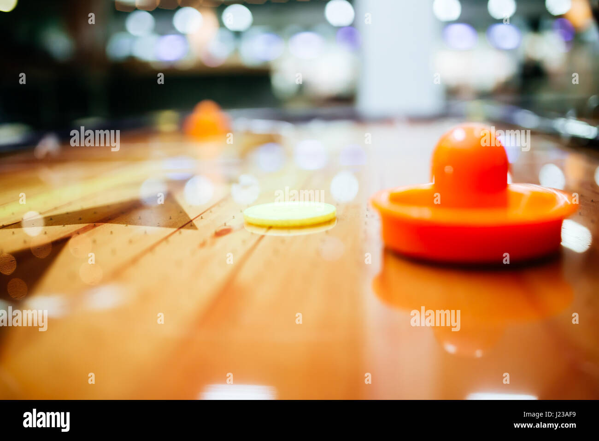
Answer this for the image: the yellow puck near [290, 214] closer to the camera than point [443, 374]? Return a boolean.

false

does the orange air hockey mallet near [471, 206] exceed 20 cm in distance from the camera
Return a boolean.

true

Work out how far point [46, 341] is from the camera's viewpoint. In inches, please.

14.4 in

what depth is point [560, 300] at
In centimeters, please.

39.0 cm

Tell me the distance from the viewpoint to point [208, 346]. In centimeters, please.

36.1 cm

